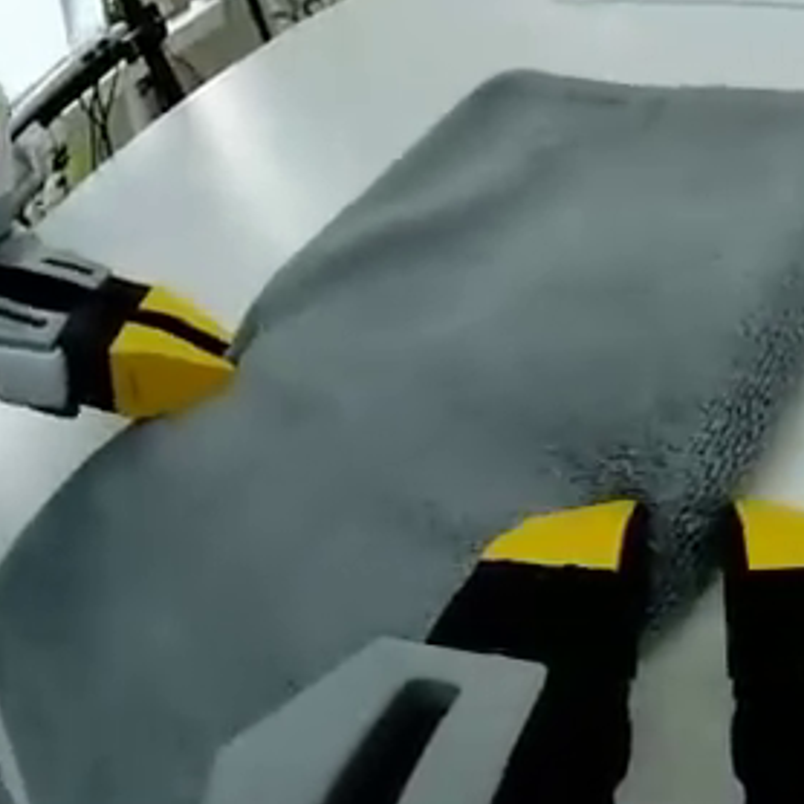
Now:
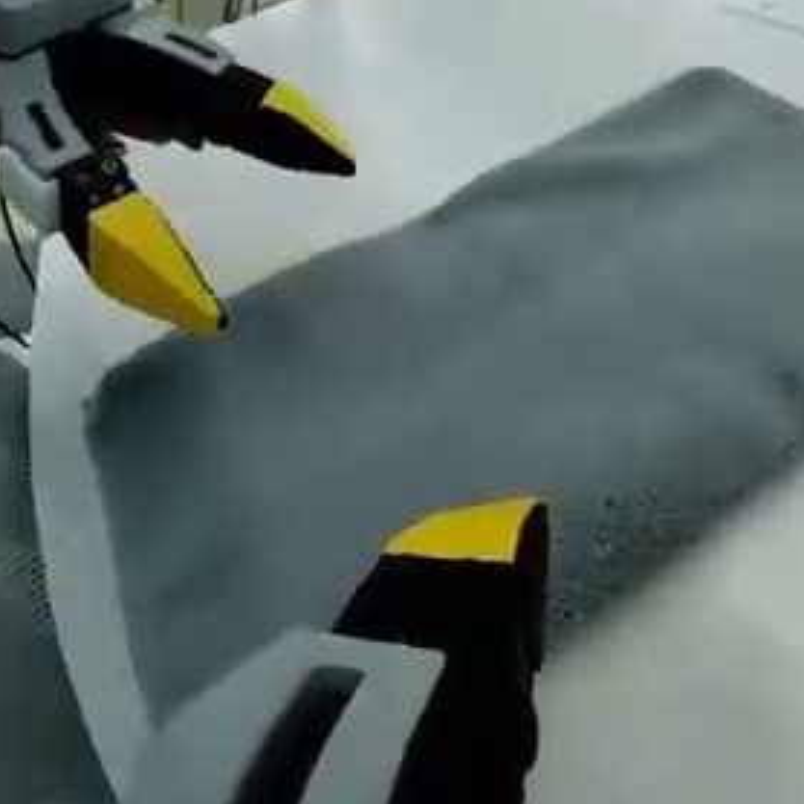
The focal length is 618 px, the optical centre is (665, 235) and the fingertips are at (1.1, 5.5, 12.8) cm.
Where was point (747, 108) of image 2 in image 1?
[560, 105]
